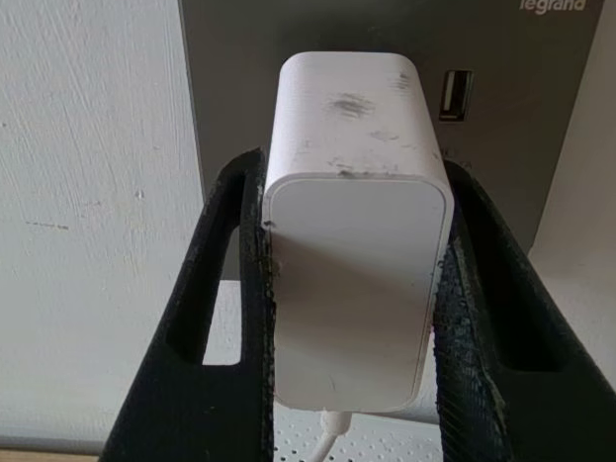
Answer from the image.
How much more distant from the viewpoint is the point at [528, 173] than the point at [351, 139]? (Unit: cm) approx. 4.5 centimetres
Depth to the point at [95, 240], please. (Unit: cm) approx. 18.1 centimetres
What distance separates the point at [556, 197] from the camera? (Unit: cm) approx. 16.3 centimetres
